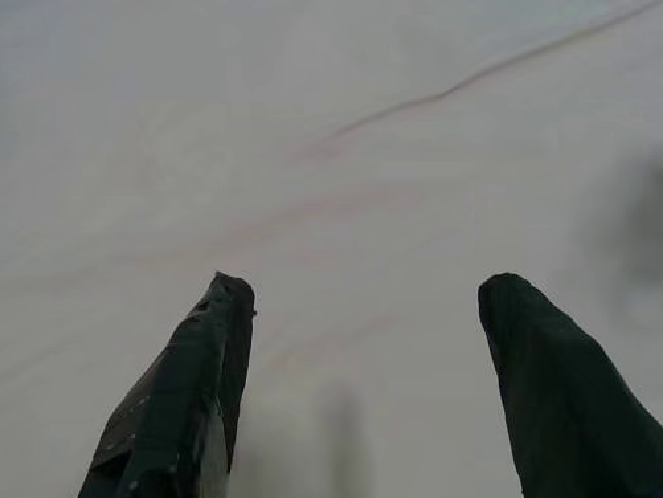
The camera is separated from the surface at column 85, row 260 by 37 cm.
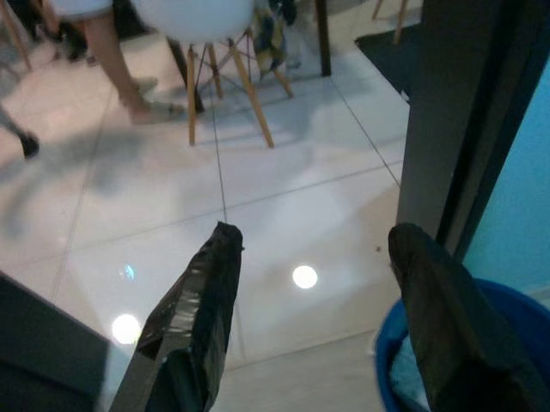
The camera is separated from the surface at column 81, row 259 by 109 cm.
